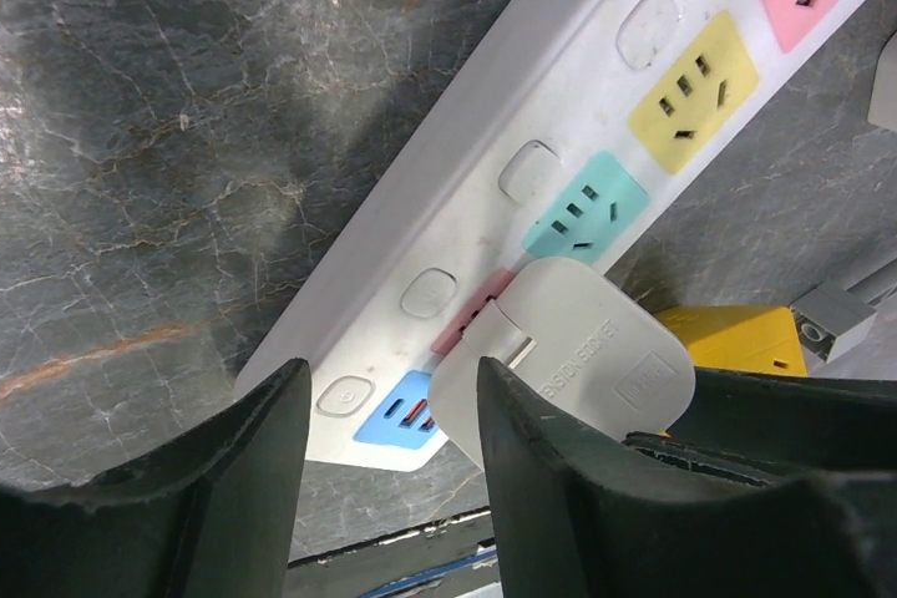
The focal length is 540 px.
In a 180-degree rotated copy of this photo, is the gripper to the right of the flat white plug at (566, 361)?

yes

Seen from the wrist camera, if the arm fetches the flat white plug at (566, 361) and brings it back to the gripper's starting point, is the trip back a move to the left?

yes

